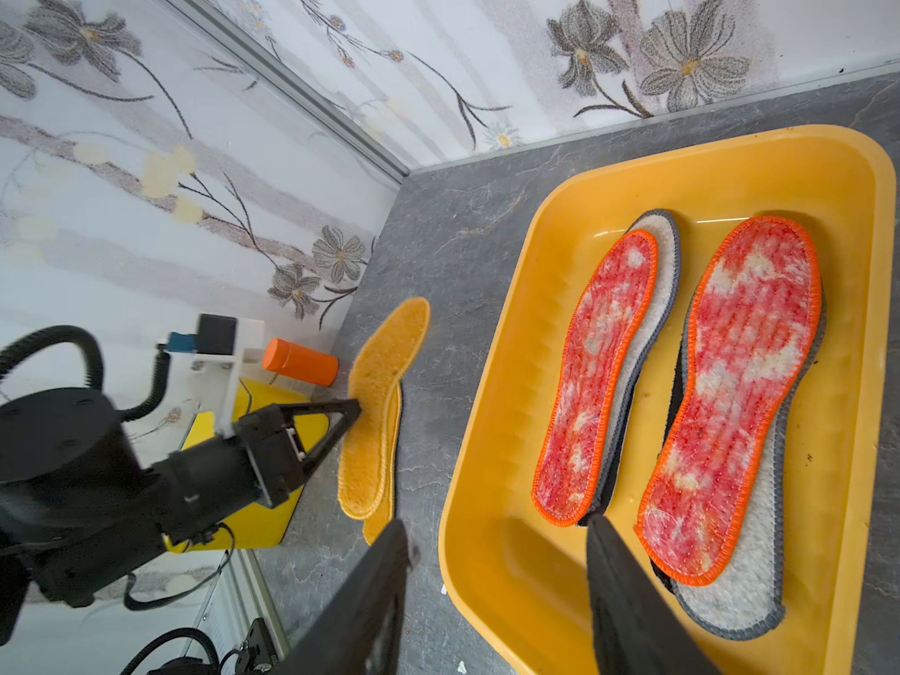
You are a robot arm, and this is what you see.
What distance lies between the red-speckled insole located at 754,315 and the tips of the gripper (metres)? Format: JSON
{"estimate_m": 0.26}

